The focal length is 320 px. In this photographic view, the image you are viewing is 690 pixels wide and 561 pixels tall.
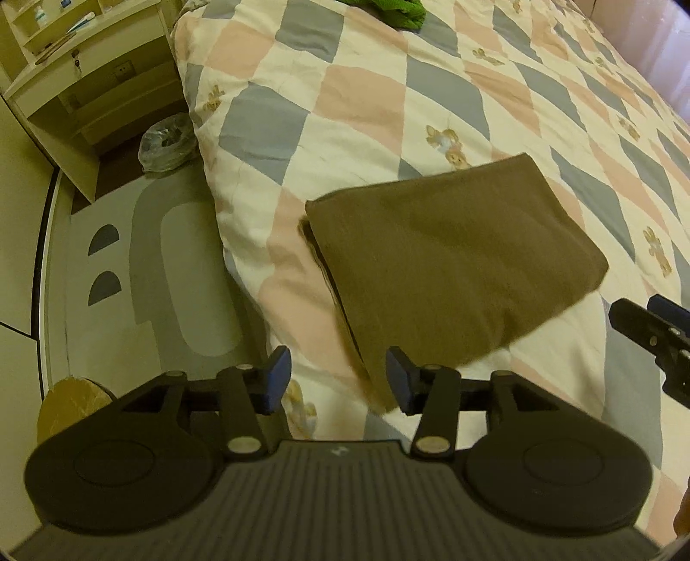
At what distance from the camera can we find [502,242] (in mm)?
257

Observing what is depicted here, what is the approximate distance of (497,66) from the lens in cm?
46.2

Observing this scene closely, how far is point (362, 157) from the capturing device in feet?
1.12

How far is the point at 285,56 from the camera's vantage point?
0.43m

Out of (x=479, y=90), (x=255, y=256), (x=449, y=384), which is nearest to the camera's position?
(x=449, y=384)

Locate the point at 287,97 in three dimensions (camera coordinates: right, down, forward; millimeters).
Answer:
(-74, -246, 388)

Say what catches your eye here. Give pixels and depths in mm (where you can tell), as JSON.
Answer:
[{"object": "grey patterned floor mat", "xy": [147, 268], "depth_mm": 904}, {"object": "clear plastic bag", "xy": [166, 143]}, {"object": "checked quilt", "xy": [358, 91], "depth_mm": 384}, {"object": "brown garment", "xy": [449, 263], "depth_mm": 262}]

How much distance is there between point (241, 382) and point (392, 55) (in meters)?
0.55

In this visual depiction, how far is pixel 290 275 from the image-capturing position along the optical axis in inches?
11.35

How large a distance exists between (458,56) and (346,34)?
0.715 ft

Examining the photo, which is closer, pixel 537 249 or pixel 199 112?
pixel 537 249

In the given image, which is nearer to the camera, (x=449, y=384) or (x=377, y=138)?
(x=449, y=384)

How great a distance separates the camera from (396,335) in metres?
0.24

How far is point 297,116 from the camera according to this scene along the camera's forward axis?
0.37m

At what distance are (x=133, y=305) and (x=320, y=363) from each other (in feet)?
2.89

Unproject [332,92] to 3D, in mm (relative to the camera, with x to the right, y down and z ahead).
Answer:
(-13, -253, 388)

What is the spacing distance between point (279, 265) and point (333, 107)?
0.23 m

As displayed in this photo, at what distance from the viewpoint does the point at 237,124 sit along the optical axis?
370 millimetres
